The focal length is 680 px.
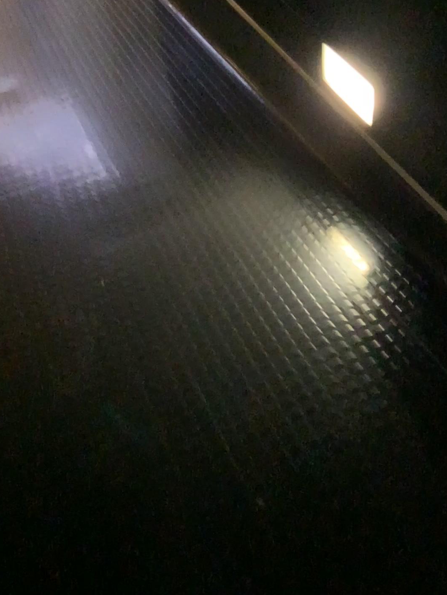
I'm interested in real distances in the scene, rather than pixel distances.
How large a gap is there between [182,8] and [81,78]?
0.56 metres

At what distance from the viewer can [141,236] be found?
6.28 ft

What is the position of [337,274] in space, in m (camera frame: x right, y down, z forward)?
(0.29, -0.06, 1.71)

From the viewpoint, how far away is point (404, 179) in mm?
1615

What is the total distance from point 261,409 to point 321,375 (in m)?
0.16

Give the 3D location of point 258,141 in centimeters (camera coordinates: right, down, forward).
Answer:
(11, -51, 216)

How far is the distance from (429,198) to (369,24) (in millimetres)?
421

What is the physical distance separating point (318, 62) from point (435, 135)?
0.55 m

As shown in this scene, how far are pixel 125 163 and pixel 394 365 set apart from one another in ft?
3.72

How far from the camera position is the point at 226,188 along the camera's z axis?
2.01 m

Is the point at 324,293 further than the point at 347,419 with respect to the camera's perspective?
Yes

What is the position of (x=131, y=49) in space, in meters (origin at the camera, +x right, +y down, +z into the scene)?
(-0.38, -1.02, 2.72)

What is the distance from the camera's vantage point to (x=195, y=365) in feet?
5.15

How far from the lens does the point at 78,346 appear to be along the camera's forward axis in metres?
1.66

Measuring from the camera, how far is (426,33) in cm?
130

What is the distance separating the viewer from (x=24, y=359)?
166 centimetres

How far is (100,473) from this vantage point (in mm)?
1425

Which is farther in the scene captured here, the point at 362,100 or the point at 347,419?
the point at 362,100

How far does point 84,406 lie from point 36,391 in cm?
13

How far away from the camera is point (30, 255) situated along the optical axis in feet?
6.29
